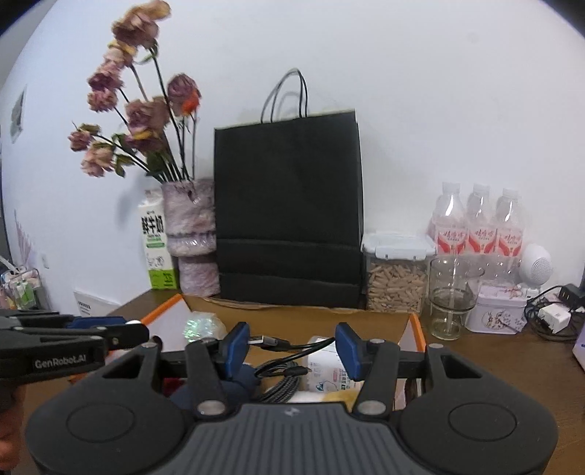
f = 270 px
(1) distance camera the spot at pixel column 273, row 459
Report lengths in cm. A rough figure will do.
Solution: About 4 centimeters.
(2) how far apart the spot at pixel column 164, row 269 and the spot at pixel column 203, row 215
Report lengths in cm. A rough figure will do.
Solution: About 19 centimeters.
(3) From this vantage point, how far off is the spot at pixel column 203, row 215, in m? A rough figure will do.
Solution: About 0.49 meters.
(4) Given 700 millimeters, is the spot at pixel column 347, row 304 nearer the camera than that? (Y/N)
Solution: Y.
